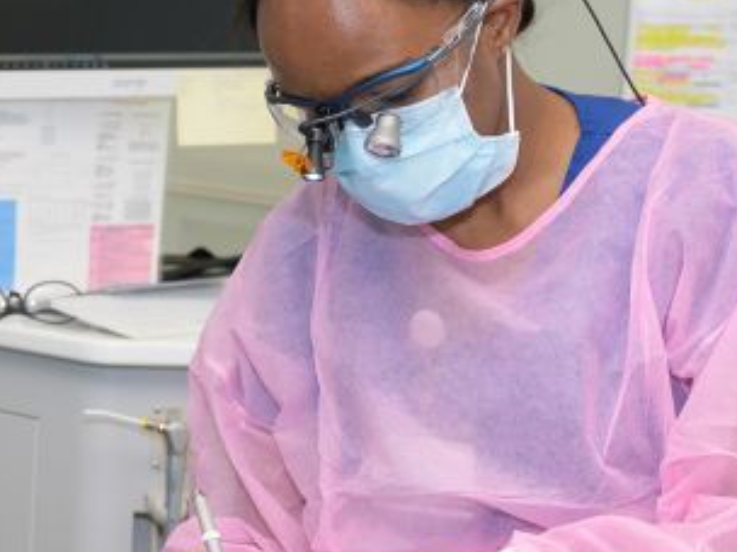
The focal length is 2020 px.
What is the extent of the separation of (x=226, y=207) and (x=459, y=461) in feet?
4.52

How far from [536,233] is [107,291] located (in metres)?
0.94

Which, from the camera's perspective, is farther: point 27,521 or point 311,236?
point 27,521

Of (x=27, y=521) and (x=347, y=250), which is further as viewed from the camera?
(x=27, y=521)

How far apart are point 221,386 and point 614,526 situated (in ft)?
1.31

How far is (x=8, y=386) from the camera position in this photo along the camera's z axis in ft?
7.05

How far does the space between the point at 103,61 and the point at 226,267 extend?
343mm

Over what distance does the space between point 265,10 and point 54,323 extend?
2.67 feet

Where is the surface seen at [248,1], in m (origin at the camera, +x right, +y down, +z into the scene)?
(-0.09, -0.20, 1.48)

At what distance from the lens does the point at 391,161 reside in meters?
1.45

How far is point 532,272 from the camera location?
4.94 ft

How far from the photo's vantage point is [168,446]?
6.61ft

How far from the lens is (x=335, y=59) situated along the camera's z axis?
1414 mm

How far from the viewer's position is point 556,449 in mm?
1477

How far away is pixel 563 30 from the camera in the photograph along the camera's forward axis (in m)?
2.34

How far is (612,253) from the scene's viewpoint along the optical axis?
1486 mm

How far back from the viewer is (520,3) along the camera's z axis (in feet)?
4.85

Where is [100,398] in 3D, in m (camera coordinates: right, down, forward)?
(-0.28, 0.13, 2.08)

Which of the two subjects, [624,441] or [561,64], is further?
[561,64]

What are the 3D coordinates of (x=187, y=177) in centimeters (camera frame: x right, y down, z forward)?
(-26, -14, 288)

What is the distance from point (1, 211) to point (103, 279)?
6.1 inches
